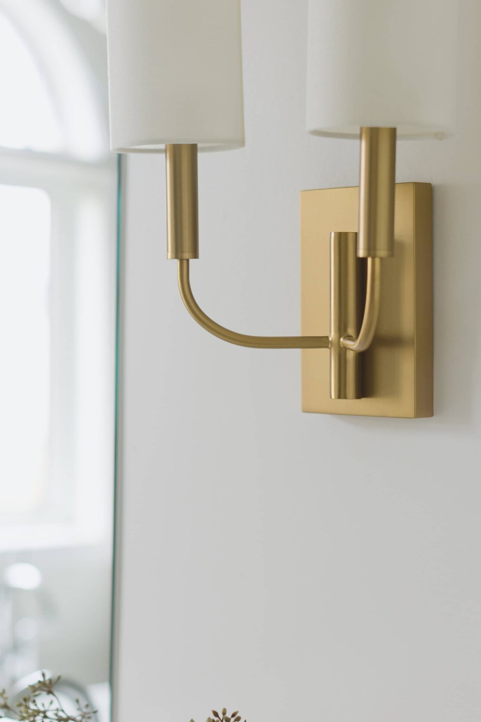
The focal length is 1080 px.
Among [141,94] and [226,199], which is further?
[226,199]

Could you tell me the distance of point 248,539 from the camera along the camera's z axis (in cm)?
90

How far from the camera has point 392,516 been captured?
31.8 inches

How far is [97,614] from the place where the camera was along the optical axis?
3.35 feet

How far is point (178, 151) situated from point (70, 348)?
0.34m

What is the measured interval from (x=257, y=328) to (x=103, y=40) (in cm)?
33

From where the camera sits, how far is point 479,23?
746 mm

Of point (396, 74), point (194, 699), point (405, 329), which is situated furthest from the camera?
point (194, 699)

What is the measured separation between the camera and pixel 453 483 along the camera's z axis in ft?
2.54

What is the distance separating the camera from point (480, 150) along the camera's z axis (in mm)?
751

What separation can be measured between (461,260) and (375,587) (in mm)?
253

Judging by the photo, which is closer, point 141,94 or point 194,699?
point 141,94

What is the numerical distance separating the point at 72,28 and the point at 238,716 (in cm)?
65

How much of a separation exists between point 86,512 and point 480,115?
0.53m

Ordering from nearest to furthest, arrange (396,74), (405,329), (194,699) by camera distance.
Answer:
1. (396,74)
2. (405,329)
3. (194,699)

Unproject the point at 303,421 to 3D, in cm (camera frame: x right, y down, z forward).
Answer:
(5, 5, 86)

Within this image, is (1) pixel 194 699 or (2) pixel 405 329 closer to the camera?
(2) pixel 405 329

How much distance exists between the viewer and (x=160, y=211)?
3.16 ft

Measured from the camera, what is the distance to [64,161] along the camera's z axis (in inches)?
41.1

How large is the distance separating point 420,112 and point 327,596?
39 centimetres

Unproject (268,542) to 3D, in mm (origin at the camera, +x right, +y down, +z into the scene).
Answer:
(23, 148, 888)

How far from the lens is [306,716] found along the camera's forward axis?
863 millimetres

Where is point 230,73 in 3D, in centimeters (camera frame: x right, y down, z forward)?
(-1, -20, 75)
